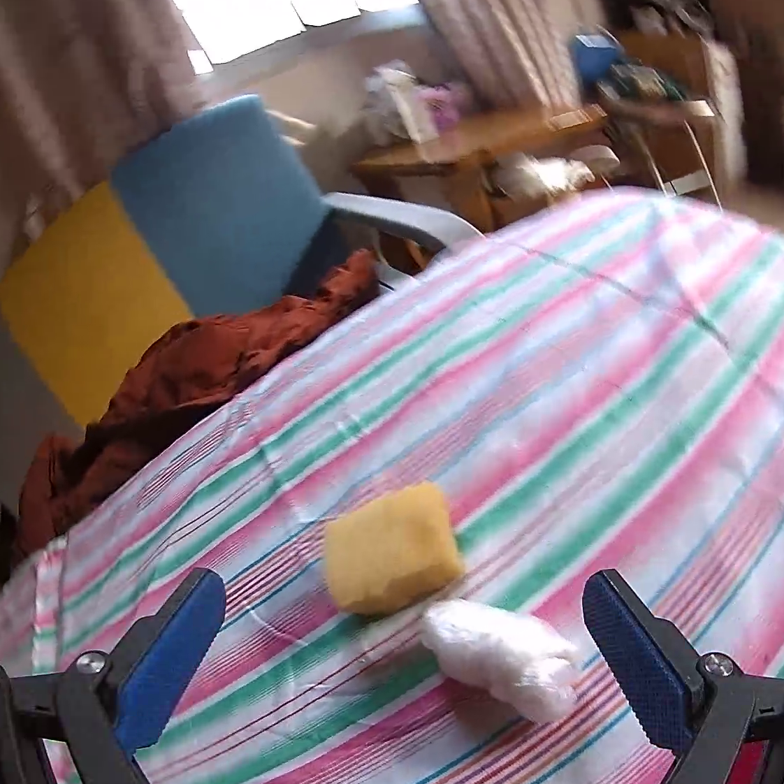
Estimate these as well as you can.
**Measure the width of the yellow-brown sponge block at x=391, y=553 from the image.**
71 millimeters

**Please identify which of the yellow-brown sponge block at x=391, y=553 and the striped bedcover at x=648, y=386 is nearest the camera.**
the yellow-brown sponge block

